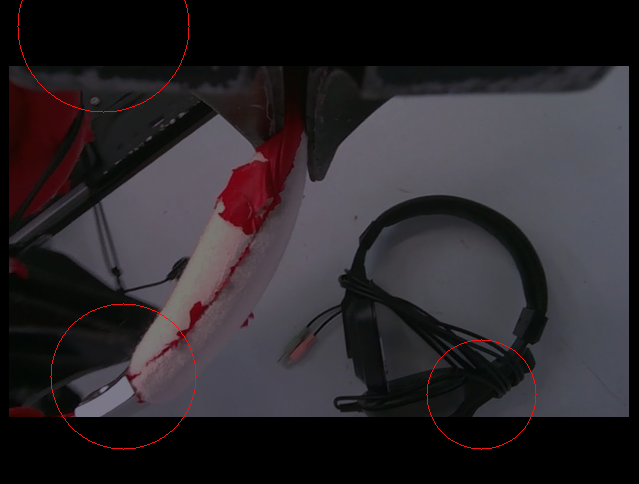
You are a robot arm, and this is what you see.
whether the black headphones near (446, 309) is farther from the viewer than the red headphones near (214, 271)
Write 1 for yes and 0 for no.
1
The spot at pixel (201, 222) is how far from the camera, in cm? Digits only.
42.9
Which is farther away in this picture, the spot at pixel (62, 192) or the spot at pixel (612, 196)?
spot at pixel (62, 192)
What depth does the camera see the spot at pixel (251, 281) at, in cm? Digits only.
9.5
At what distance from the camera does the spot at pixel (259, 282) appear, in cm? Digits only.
9.9
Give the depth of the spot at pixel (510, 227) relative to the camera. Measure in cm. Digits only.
34.2
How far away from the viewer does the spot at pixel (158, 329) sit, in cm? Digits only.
9.0
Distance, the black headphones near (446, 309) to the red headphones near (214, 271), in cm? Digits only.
32.8
